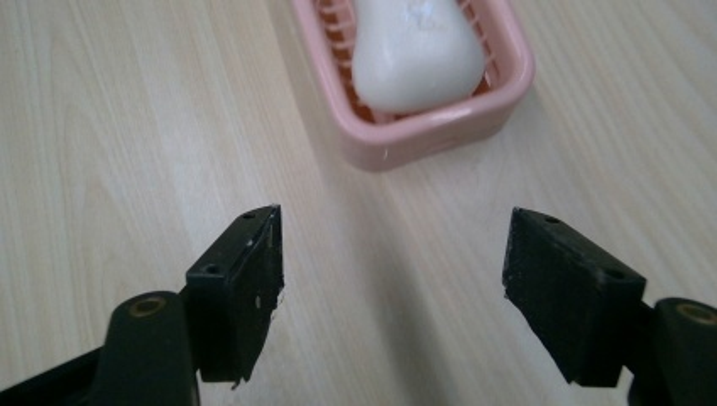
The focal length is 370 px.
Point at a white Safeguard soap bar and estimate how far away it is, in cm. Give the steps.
Position in the image: (420, 58)
Edge pixels: (354, 56), (484, 56)
Span in the image = 484 - 354 = 130 px
Real span: about 4.9 cm
Depth = focal length * real span / span in the image = 370 * 4.9 / 130 = 13.9 cm
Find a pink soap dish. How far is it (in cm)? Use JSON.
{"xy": [386, 139], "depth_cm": 14.2}
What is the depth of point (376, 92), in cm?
13.9
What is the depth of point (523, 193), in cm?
17.0
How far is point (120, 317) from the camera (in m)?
0.063
